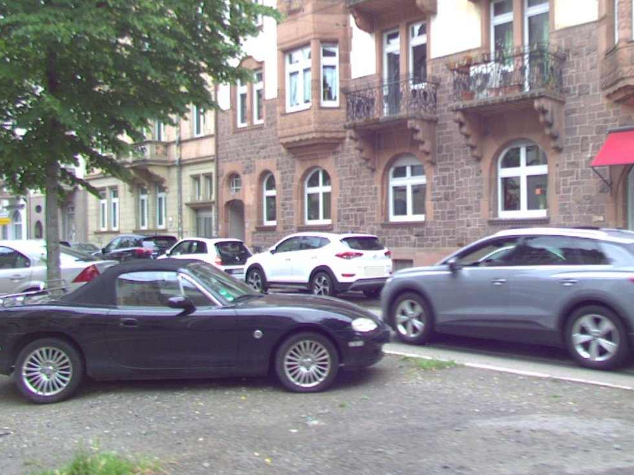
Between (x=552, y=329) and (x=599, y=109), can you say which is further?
(x=599, y=109)

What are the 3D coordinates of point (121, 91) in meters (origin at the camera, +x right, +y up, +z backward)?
(-2.78, 2.05, -9.83)

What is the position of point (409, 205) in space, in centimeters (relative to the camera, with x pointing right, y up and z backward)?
(317, 104, -2180)

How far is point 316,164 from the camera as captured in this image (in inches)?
868

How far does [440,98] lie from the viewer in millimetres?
18029

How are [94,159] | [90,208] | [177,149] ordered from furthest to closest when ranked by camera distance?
[90,208] > [177,149] > [94,159]

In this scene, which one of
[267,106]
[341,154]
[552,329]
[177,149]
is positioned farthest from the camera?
[177,149]

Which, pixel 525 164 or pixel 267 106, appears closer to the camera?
pixel 525 164

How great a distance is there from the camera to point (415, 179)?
19079 mm

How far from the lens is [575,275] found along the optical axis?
23.6 feet

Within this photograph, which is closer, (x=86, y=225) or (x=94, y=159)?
(x=94, y=159)

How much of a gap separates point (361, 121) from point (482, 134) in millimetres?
3699

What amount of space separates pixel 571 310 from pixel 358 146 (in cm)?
1298

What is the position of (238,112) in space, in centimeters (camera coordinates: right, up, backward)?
(-299, 473, -2583)

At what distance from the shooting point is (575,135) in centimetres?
1492

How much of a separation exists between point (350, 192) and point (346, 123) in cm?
239

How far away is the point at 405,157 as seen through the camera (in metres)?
19.4

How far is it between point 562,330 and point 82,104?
22.2 ft

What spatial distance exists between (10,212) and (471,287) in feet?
135

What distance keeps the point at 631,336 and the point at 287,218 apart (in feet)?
56.7

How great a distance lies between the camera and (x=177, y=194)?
28627 millimetres

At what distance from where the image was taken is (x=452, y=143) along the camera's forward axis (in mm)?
17721

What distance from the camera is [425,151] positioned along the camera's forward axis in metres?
18.1
